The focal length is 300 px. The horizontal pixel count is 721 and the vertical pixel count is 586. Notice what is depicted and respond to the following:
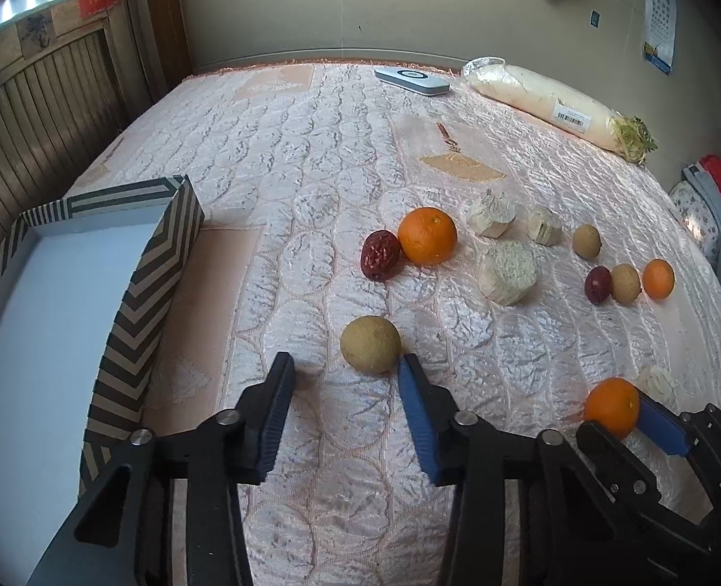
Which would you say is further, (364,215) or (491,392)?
(364,215)

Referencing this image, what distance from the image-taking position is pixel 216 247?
0.16 metres

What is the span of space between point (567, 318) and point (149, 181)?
0.874ft

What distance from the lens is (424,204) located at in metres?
0.19

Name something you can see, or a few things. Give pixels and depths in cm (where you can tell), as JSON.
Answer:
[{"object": "tan longan", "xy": [371, 344], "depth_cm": 11.6}, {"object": "orange", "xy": [427, 235], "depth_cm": 14.7}, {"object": "red date", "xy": [379, 255], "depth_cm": 14.7}, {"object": "striped box", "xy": [56, 313]}]

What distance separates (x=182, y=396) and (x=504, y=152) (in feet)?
1.06

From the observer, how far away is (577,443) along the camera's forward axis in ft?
0.35

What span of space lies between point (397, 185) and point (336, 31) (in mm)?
588

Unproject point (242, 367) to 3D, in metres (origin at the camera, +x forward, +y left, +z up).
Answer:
(0.125, 0.053, -0.033)

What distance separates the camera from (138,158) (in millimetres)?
229

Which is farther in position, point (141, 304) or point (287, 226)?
point (287, 226)

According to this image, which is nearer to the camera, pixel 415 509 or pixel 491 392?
pixel 415 509

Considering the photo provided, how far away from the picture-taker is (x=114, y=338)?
0.09 metres

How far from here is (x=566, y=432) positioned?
0.367 feet

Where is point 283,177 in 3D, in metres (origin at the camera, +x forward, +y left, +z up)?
(0.200, 0.055, 0.083)

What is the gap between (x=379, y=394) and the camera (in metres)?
0.12

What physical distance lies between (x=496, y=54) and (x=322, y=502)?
2.805 ft

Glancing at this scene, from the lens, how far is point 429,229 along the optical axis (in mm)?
147
